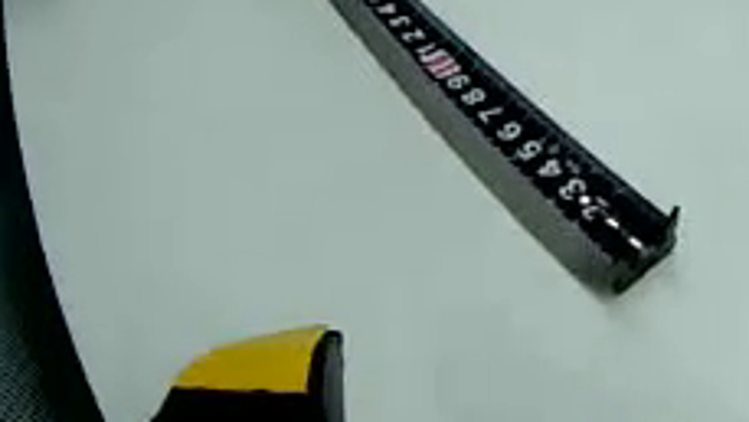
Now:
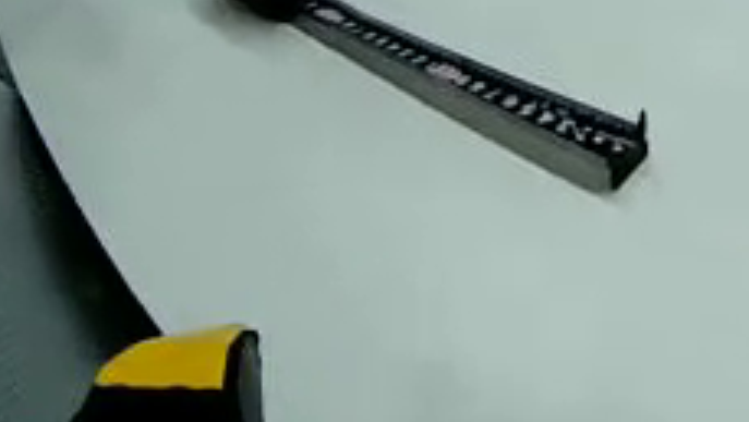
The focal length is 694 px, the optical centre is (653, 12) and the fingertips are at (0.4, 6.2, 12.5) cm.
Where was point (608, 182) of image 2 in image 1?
[613, 284]
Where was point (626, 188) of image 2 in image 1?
[634, 289]
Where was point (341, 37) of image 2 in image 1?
out of view
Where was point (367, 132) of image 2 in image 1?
[334, 105]
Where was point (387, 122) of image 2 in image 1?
[359, 98]
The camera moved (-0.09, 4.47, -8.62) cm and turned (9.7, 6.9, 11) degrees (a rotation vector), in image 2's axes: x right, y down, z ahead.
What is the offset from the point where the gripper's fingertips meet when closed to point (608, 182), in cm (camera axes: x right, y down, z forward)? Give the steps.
Match in image 1: (613, 284)
Lens distortion: large, but it mostly cancels out here
With the camera's turn undone = (613, 284) rotated by (-9.7, -6.9, -11) degrees = (591, 445)
Disparity in y = 445 - 182 = 263 px
Pixels from centre = 445 - 12 = 433 px
Depth = (focal length * move down - pixels from centre * move ahead) / disparity = (694 * 4.47 - 433 * (-8.62)) / 263 = (3102.18 - (-3732.46)) / 263 = 6834.64 / 263 = 26.0 cm
Right of the camera = (x - centre x) * depth / focal length = (608 - 653) * 26.0 / 694 = -1.7 cm
Down from the camera = (y - centre y) * depth / focal length = (182 - 12) * 26.0 / 694 = 6.4 cm
From the fingertips = (right, down, depth) - fingertips = (-1.7, 6.4, 26.0) - (0.4, 6.2, 12.5) = (-2.1, 0.2, 13.5) cm
Is that point where the fingertips would close? no
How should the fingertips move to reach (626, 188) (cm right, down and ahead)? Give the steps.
Match in image 1: (634, 289)
Lens distortion: large, but it mostly cancels out here
With the camera's turn undone = (634, 289) rotated by (-9.7, -6.9, -11) degrees = (615, 445)
Disparity in y = 445 - 188 = 257 px
Pixels from centre = 445 - 12 = 433 px
Depth = (focal length * move down - pixels from centre * move ahead) / disparity = (694 * 4.47 - 433 * (-8.62)) / 257 = (3102.18 - (-3732.46)) / 257 = 6834.64 / 257 = 26.6 cm
Right of the camera: about -1.1 cm
Down from the camera: about 6.9 cm
From the fingertips = (right, down, depth) - fingertips = (-1.1, 6.9, 26.6) - (0.4, 6.2, 12.5) = (-1.5, 0.7, 14.1) cm
Is that point where the fingertips would close? no
